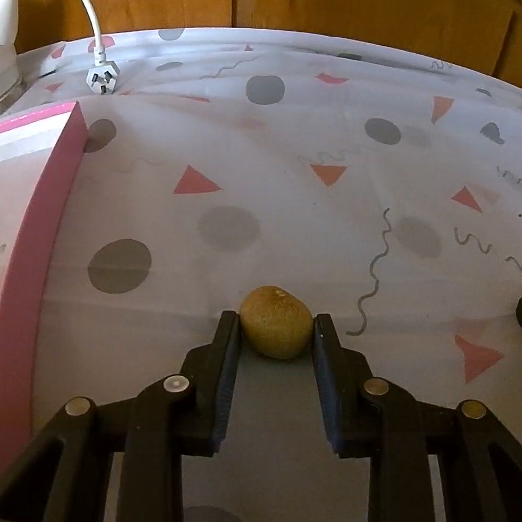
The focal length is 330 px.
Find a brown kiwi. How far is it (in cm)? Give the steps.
Position in the image: (276, 327)
Edges: (258, 353), (293, 295)
Size in the image = √((293 − 258)² + (353 − 295)²) = 68 px
Real size ≈ 2.4 cm
Depth = focal length × real size / size in the image = 330 × 2.4 / 68 = 11.6 cm
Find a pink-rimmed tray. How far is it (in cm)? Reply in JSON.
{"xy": [31, 233], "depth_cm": 11.1}
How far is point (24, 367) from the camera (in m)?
0.084
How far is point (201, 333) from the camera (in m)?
0.119
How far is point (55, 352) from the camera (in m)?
0.102
